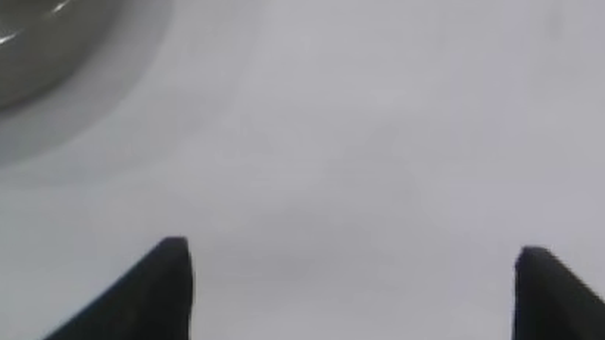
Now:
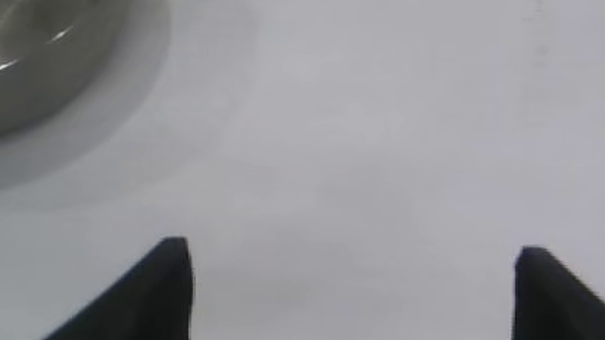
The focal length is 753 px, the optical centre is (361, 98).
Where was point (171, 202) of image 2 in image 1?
[177, 176]
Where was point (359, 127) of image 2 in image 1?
[367, 97]
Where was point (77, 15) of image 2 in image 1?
out of view
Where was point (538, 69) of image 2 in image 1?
[548, 36]
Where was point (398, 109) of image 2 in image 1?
[405, 79]
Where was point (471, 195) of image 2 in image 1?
[481, 165]
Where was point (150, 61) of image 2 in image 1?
[153, 31]
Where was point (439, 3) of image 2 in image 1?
out of view
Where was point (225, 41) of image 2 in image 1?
[229, 11]
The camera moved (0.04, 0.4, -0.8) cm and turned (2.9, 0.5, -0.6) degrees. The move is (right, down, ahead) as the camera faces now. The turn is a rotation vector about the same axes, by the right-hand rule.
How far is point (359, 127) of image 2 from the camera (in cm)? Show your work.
In image 1: (367, 97)
Lens distortion: small
With the camera's turn undone = (367, 97) rotated by (-2.9, -0.5, 0.6) degrees = (360, 135)
Disparity in y = 135 − 127 = 8 px, too small to triangulate
Depth by eye ≈ 41.2 cm
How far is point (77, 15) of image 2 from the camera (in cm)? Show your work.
In image 1: out of view, so can't triangulate
Depth by eye ≈ 44.8 cm
